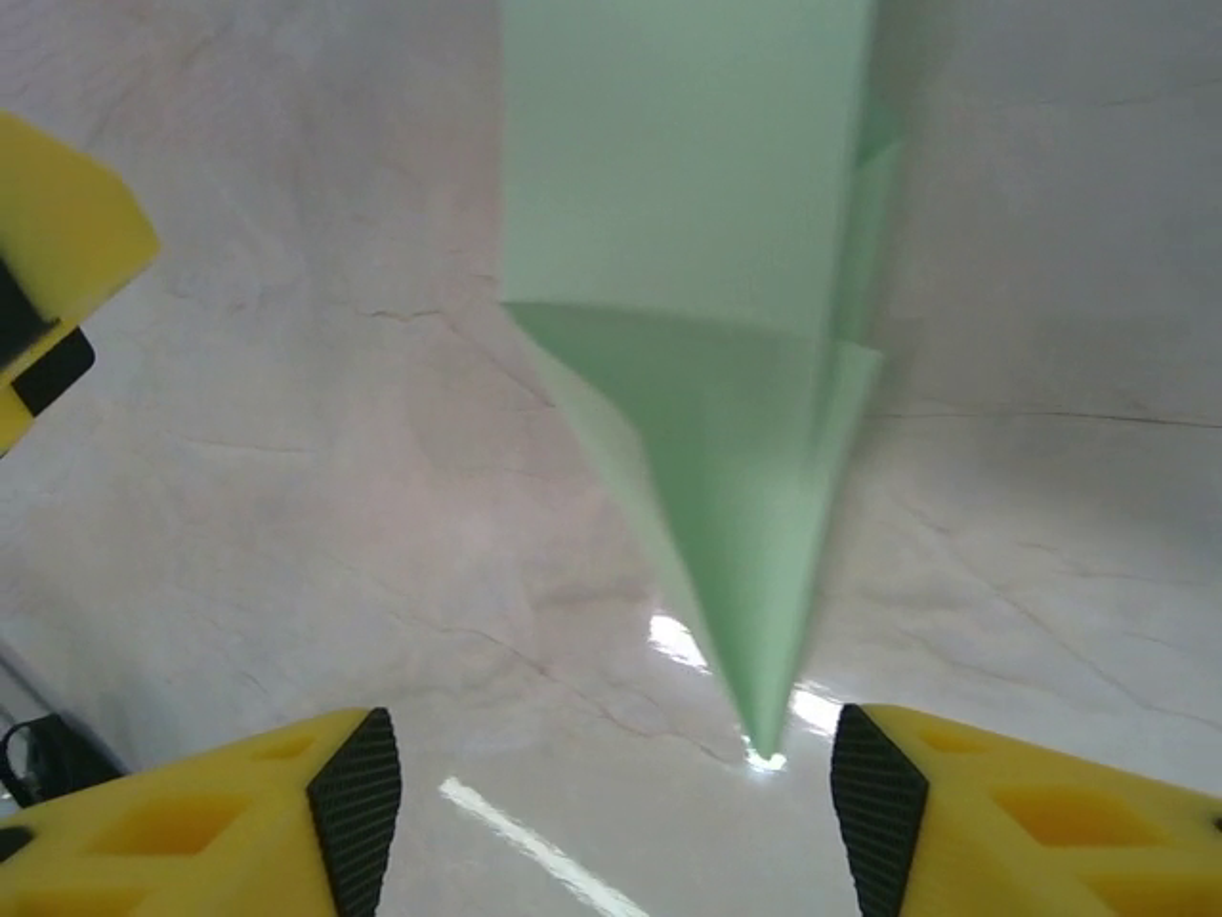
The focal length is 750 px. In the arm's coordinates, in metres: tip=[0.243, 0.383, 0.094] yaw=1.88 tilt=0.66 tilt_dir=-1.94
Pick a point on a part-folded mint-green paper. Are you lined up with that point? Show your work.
Part-folded mint-green paper: pixel (697, 163)
Where the gripper would land if it went straight down: (809, 599)
Offset right in the image ≈ -0.024 m
Offset up in the image ≈ 0.097 m
Image right, in the arm's axes = (cos(yaw), sin(yaw)) = (cos(1.88), sin(1.88)) = (-0.304, 0.953)
Image up, in the arm's axes = (-sin(yaw), cos(yaw)) = (-0.953, -0.304)
Move = offset right × image right + offset up × image up = -0.024 × (-0.304, 0.953) + 0.097 × (-0.953, -0.304) = (-0.085, -0.052) m
Target = tip + move = (0.243, 0.383) + (-0.085, -0.052) = (0.158, 0.331) m
Distance to move = √((-0.085)² + (-0.052)²) = 0.100 m
Lined up (within 0.02 m)? 0.100 ≥ 0.02, so no
